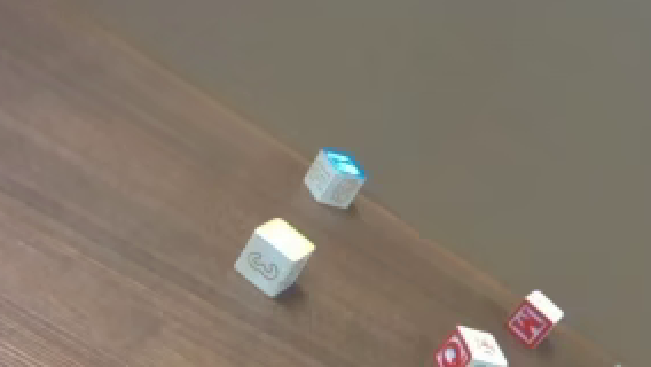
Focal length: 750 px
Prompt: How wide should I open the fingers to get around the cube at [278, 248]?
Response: 1.3 inches

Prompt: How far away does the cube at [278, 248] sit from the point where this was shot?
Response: 16.6 inches

